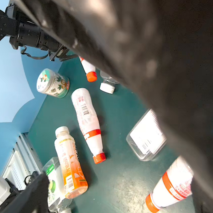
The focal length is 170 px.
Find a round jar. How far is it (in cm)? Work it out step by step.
Pixel: (53, 83)
Endpoints: (38, 78), (69, 88)
Span in the image = √((69 − 38)² + (88 − 78)²) = 33 px
Real span ≈ 11.5 cm
Depth = focal length × real span / span in the image = 170 × 11.5 / 33 = 59.2 cm
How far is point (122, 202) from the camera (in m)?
0.392
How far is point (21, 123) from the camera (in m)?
0.736
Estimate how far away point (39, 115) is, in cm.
72.1
